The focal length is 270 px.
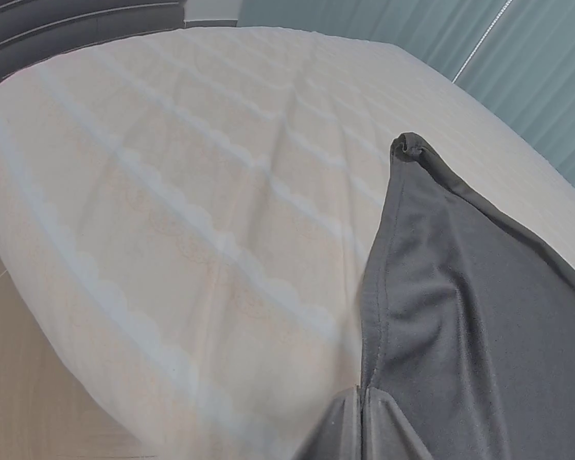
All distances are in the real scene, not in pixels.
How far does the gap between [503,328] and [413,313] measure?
0.107 metres

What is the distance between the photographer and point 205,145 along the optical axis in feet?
0.786

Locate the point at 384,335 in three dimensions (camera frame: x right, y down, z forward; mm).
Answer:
(59, 66, 150)

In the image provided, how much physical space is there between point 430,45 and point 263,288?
1.677 meters

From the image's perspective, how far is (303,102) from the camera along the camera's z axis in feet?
1.119

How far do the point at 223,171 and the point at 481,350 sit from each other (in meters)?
0.252

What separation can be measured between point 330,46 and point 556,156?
143.0 centimetres

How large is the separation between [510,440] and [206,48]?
0.591 m

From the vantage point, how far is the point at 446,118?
1.713 feet

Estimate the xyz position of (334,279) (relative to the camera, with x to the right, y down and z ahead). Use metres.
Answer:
(0.032, 0.035, 0.185)

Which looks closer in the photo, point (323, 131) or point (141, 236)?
point (141, 236)

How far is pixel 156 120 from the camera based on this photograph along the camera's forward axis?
0.812ft

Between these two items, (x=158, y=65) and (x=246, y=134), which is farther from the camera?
(x=158, y=65)

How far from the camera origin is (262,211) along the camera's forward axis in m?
0.208

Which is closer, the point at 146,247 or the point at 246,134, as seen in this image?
the point at 146,247

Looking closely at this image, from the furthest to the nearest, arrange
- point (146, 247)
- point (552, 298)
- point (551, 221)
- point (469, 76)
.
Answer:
point (469, 76) → point (551, 221) → point (552, 298) → point (146, 247)

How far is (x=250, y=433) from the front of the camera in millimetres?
117

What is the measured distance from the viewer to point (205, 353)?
138 mm

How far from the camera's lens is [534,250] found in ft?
0.890

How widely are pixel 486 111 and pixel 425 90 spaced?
502mm

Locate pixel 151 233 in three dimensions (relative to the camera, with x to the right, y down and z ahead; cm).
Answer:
(-9.1, 0.1, 17.5)

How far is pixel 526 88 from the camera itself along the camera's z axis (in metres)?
0.961

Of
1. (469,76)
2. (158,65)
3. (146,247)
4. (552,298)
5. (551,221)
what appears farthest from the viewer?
(469,76)
